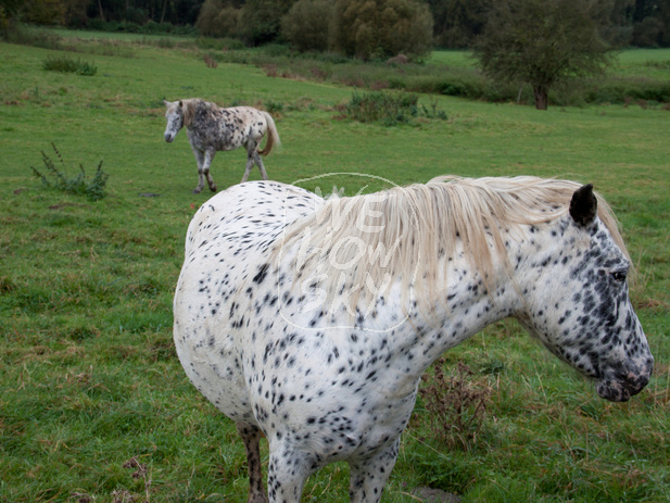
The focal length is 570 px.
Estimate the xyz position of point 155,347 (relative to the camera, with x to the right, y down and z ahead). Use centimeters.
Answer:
(-153, 82, 491)

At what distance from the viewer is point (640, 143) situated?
68.4 feet

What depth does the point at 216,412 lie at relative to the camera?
3.98m

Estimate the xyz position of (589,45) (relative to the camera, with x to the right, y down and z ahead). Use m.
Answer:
(14.27, -11.59, 31.59)

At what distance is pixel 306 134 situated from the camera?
62.0ft

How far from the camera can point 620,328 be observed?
215 cm

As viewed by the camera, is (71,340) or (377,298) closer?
(377,298)

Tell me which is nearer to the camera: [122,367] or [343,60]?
[122,367]

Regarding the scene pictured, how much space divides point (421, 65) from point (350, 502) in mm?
49111

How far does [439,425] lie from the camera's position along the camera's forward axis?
3639mm

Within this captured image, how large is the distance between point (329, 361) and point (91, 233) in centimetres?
682

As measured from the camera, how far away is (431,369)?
15.1 ft

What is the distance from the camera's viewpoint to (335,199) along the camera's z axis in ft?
8.12

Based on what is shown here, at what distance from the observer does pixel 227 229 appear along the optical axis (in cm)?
330

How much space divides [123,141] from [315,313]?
15530 millimetres

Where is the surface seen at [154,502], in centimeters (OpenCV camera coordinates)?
(-95, 133, 303)

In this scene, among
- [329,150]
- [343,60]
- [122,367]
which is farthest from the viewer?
[343,60]

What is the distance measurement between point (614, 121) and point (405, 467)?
2895 cm

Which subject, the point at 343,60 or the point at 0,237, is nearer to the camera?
the point at 0,237

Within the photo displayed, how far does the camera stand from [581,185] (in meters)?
2.15

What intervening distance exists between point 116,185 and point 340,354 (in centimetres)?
1059

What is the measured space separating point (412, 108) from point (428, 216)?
74.7 feet

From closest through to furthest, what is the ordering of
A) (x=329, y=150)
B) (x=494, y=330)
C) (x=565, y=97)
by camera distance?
(x=494, y=330) < (x=329, y=150) < (x=565, y=97)
